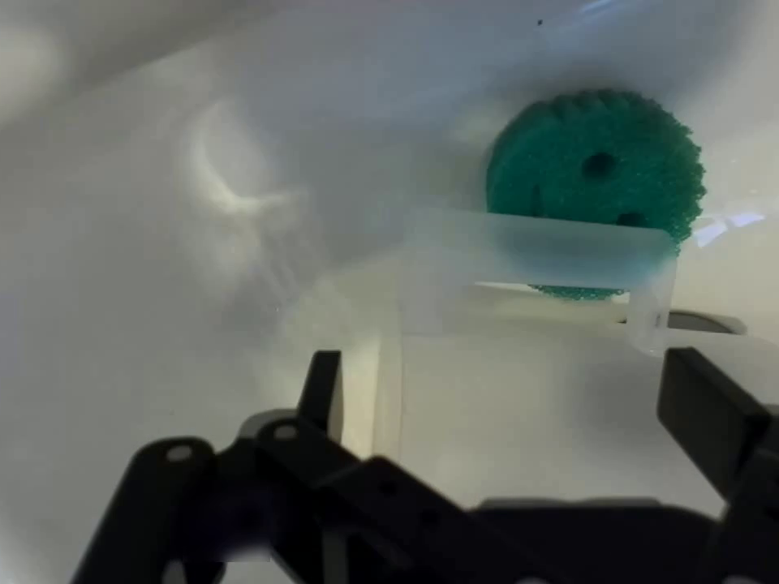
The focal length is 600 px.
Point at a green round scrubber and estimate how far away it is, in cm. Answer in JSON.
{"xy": [594, 163], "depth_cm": 26.8}
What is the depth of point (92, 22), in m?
0.284
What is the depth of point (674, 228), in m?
0.278
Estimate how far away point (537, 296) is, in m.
0.324
